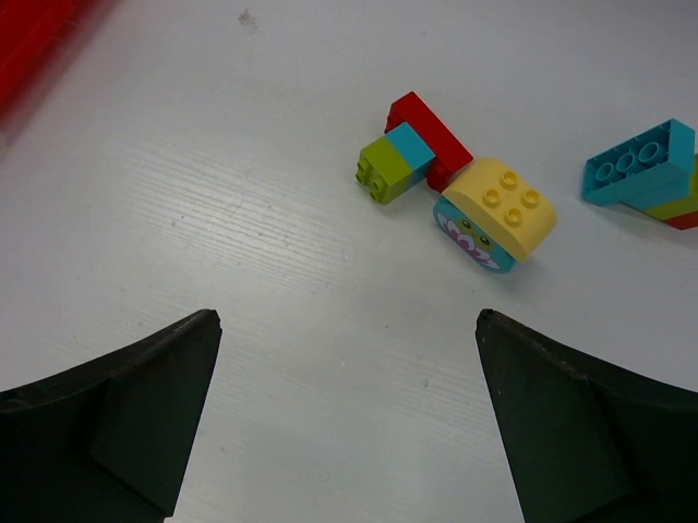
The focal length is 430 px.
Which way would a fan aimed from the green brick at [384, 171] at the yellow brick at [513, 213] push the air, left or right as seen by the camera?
right

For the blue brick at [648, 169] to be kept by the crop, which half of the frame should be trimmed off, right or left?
left

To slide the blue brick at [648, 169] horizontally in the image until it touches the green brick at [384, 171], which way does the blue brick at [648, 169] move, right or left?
left

